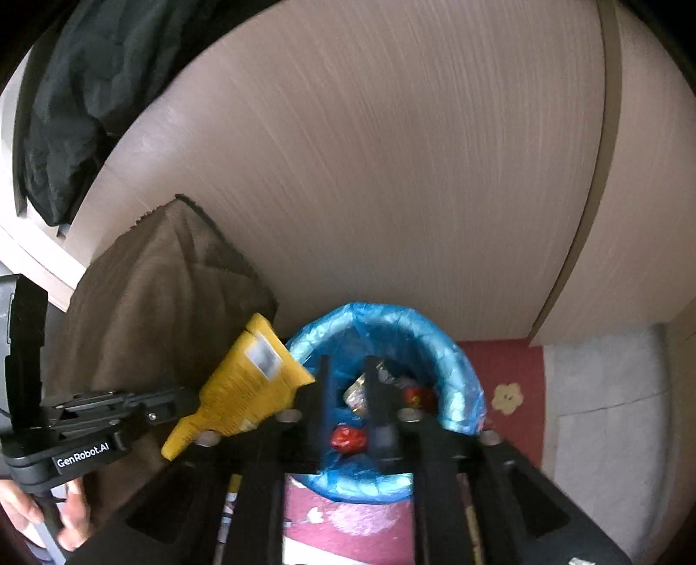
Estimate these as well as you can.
Let me know the depth of point (x=355, y=175). -> It's roughly 7.2 inches from the lens.
Let me know the depth of point (x=518, y=230). -> It's roughly 7.5 inches from the lens.
Let me know the depth of point (x=530, y=157). -> It's roughly 5.1 inches from the lens.
Let me know the depth of point (x=134, y=275). -> It's roughly 7.1 inches from the lens.
Let me know the depth of point (x=248, y=457). -> It's roughly 2.4 inches from the lens.
Let me know the depth of point (x=443, y=379). -> It's roughly 9.9 inches from the lens.
Determine the distance from point (x=530, y=157) to point (x=518, y=230). -> I get 3.0 inches.
